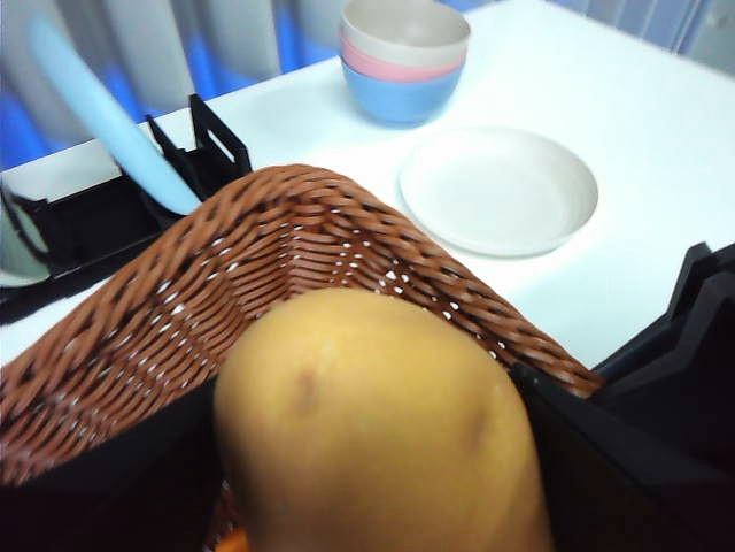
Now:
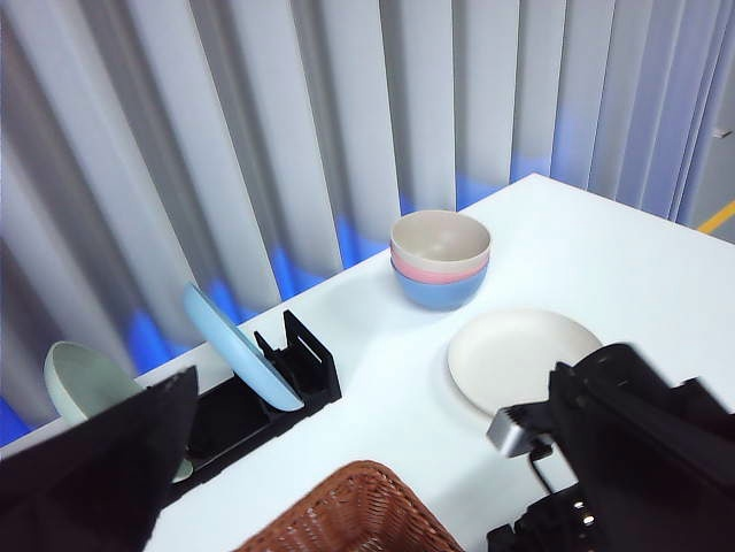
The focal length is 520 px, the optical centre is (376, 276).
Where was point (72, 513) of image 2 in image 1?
on the gripper
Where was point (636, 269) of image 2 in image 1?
[636, 101]
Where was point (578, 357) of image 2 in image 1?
[559, 186]
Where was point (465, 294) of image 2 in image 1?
[430, 106]
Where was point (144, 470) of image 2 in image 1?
on the gripper
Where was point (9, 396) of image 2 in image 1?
out of view
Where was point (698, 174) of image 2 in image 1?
[699, 38]
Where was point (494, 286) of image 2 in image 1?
[466, 107]
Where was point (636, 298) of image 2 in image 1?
[634, 130]
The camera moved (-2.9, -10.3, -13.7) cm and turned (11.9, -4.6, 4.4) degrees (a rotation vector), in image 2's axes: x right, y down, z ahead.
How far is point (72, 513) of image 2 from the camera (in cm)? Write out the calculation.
In image 1: it moves with the camera, so can't triangulate
Depth ≈ 8.4 cm
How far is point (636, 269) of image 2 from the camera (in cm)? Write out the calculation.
In image 1: (636, 101)
Lens distortion: small
With the camera's turn undone = (636, 101) rotated by (-11.9, 4.6, -4.4) degrees = (665, 190)
Disparity in y = 190 - 269 = -79 px
Pixels from centre = 190 - 276 = -86 px
Depth = (focal length * move down - pixels from centre * move ahead) / disparity = (520 * (-10.3) - (-86) * (-13.7)) / (-79) = (-5356 - 1178.2) / (-79) = -6534.2 / (-79) = 82.7 cm
